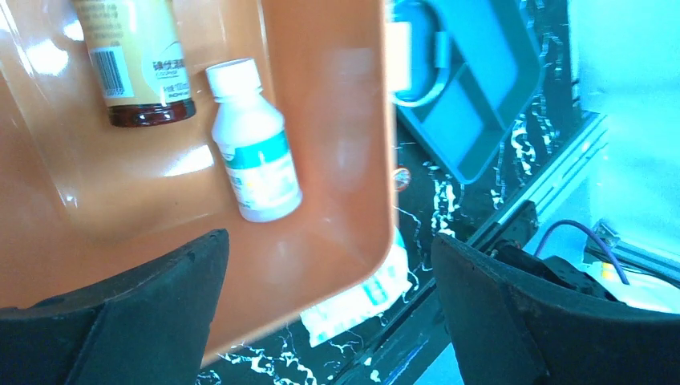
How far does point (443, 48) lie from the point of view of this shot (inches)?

That's 11.9 inches.

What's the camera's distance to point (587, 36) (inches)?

Depth: 18.4 inches.

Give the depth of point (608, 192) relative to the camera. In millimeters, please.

About 624 millimeters.

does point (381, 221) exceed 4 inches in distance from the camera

Yes.

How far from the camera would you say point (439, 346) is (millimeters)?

501 millimeters.

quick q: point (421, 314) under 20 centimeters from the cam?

No.

